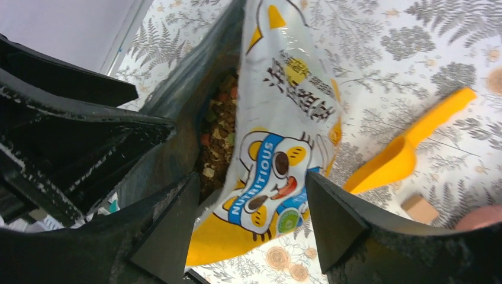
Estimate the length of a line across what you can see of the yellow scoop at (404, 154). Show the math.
Actual size: about 21.0 cm
Endpoints: (360, 192), (475, 94)
Apparent size = sqrt((475 - 360)^2 + (192 - 94)^2) = 151 px
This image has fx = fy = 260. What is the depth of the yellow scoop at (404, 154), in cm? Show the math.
Depth = focal length * actual size / apparent size = 260 * 21.0 / 151 = 36.2 cm
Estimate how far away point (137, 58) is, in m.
0.517
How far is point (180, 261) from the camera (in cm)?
11.1
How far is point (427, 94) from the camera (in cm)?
38.4
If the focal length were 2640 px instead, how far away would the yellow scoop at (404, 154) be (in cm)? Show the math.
Depth = focal length * actual size / apparent size = 2640 * 21.0 / 151 = 367.2 cm
